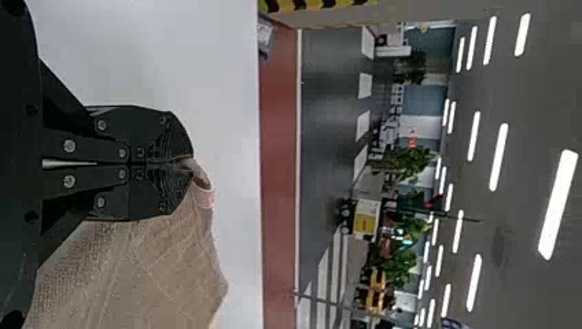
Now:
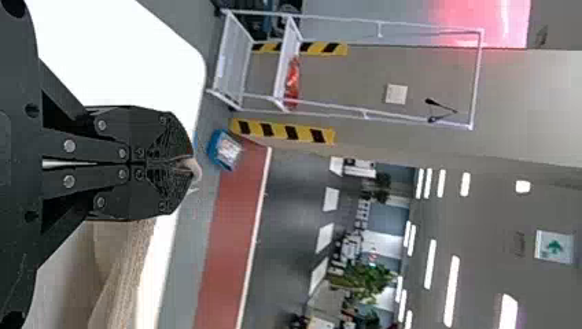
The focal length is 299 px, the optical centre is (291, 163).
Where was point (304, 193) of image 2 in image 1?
[338, 83]
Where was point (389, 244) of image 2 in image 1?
[426, 126]
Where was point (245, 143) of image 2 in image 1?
[275, 24]
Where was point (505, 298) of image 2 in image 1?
[565, 153]
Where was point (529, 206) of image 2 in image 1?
out of view
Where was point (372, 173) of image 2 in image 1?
[406, 50]
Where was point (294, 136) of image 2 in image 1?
[329, 3]
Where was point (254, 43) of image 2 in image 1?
out of view
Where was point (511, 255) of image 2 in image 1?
[577, 109]
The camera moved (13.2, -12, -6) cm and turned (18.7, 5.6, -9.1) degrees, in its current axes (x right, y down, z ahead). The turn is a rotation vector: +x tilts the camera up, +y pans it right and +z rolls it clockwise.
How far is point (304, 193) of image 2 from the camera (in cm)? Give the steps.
Same point in image 1: (338, 83)
Lens distortion: small
With the camera's turn undone = (338, 83) rotated by (-18.7, -5.6, 9.1) degrees = (311, 188)
Shift in x = 311 - 304 = 7 px, too small to triangulate
Estimated depth ≈ 487.5 cm
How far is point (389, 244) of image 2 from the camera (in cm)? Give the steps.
Same point in image 1: (426, 126)
Lens distortion: small
With the camera's turn undone = (426, 126) rotated by (-18.7, -5.6, 9.1) degrees = (391, 243)
Shift in x = 391 - 389 = 2 px, too small to triangulate
Estimated depth ≈ 1480.4 cm
